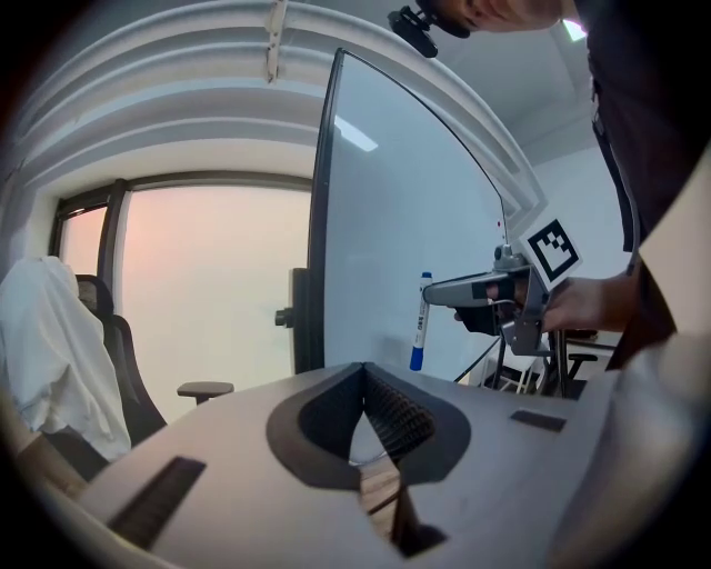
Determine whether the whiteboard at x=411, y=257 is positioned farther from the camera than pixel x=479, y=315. Yes.
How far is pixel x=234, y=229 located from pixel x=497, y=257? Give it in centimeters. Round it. 115 centimeters.
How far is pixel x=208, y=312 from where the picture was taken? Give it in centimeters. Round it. 76 centimeters.
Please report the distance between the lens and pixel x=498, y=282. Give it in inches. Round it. 6 inches.
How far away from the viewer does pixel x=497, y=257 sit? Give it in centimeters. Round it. 19 centimeters.
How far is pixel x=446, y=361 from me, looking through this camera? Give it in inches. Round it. 16 inches.
